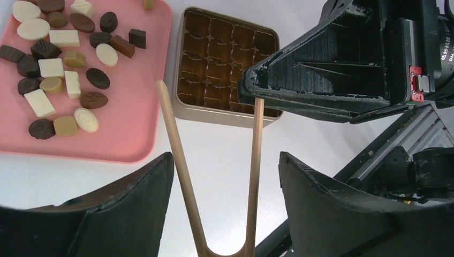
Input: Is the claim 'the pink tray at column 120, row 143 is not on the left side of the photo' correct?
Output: No
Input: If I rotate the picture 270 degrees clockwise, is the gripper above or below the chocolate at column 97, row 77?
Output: Above
